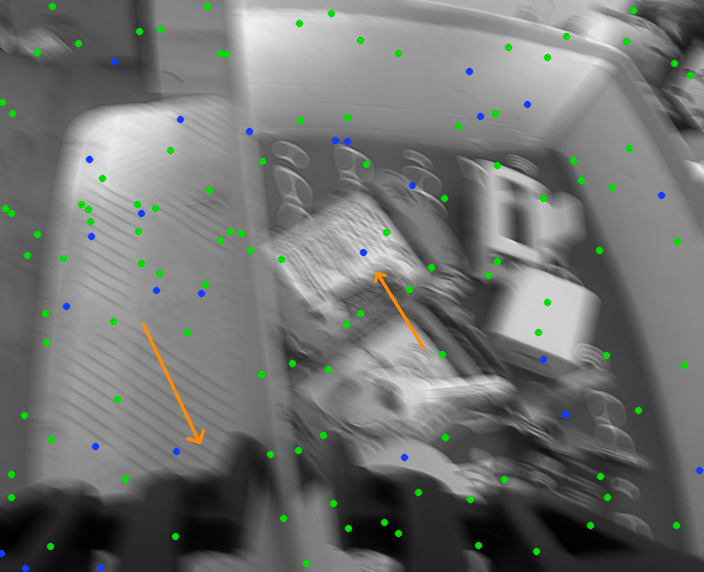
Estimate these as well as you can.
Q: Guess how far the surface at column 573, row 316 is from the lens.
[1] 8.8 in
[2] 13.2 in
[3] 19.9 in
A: 1
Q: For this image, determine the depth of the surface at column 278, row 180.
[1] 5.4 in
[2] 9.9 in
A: 2
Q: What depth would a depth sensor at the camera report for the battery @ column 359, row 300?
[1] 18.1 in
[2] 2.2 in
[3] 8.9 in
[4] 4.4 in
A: 3
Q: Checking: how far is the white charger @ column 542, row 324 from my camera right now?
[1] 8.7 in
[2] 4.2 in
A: 1
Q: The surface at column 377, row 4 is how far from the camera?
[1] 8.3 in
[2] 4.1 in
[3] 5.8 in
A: 1
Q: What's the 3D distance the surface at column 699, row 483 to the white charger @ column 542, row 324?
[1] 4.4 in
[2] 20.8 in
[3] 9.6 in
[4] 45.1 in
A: 1
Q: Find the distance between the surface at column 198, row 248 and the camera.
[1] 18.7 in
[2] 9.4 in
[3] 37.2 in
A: 2
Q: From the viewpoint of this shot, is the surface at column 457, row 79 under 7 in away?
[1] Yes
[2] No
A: 2
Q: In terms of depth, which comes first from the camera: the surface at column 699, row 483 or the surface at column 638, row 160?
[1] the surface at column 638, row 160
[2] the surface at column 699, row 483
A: 2
